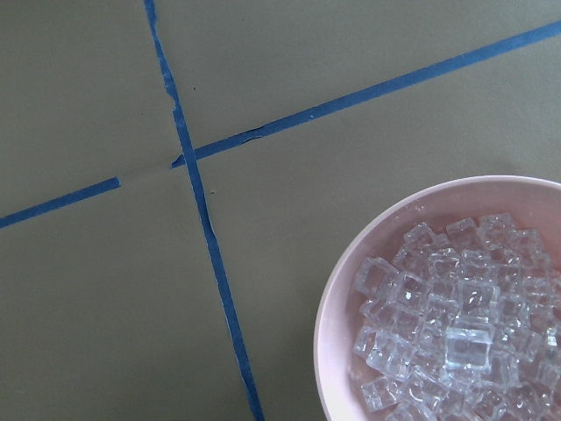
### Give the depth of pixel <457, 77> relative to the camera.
12.8 inches

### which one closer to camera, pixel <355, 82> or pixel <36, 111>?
Pixel <355, 82>

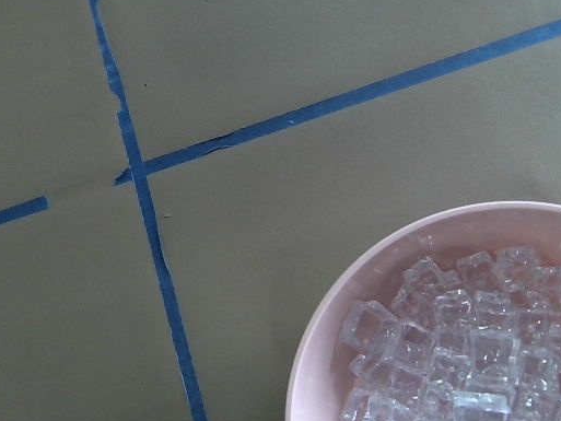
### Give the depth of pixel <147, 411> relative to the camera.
13.6 inches

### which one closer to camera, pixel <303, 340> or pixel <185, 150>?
Pixel <303, 340>

